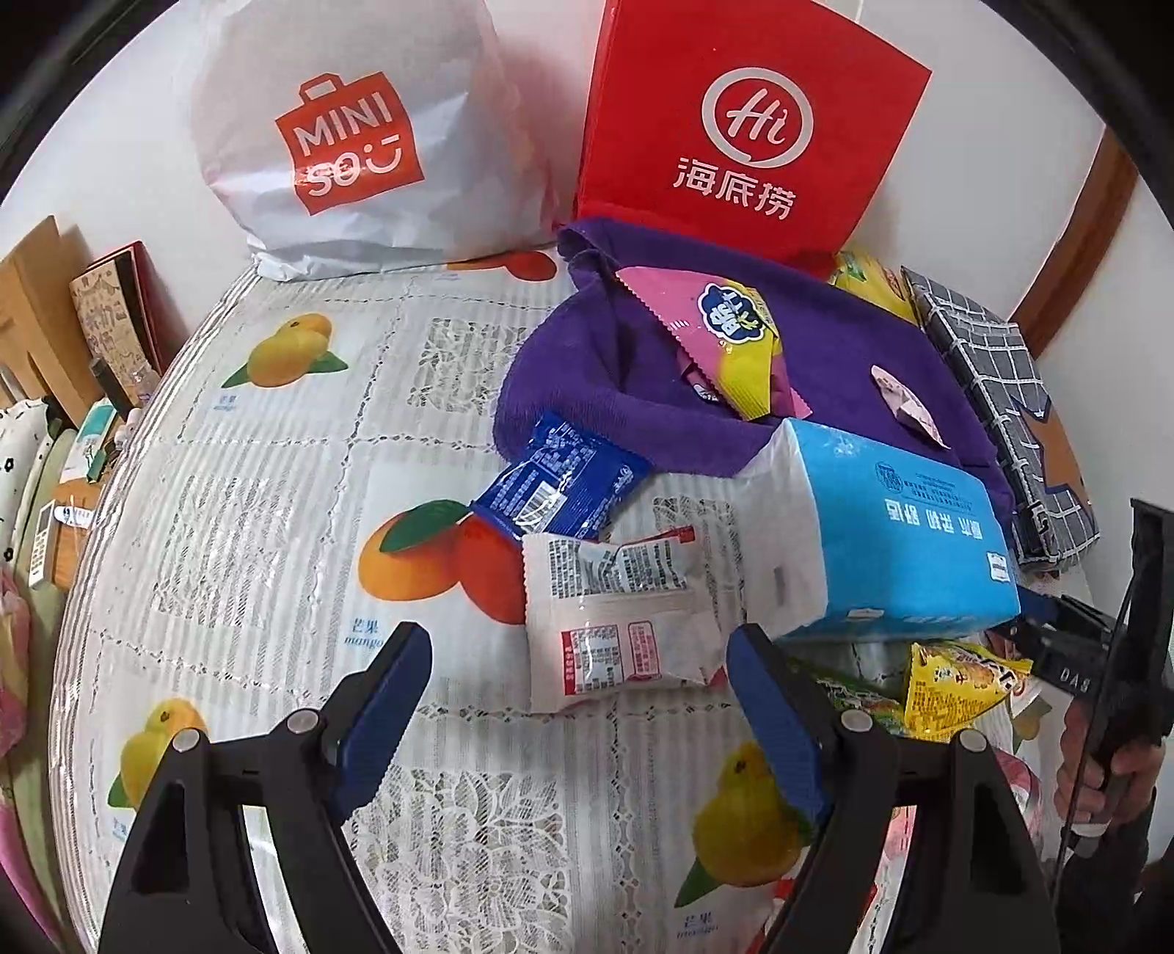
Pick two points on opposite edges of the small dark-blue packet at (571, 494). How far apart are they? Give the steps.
True span ≈ 4.3 cm
Edges: (522, 456), (605, 521)
Span in pixels = √((605 − 522)² + (521 − 456)²) = 105 px
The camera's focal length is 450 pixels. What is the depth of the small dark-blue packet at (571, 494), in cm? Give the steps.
Depth = focal length × true span / span in pixels = 450 × 4.3 / 105 = 18.4 cm
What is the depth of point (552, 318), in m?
0.208
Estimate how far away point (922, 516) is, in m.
0.154
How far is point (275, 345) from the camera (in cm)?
22.6
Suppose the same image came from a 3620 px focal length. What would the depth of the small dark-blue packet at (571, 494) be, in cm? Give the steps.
Depth = focal length × true span / span in pixels = 3620 × 4.3 / 105 = 148.2 cm
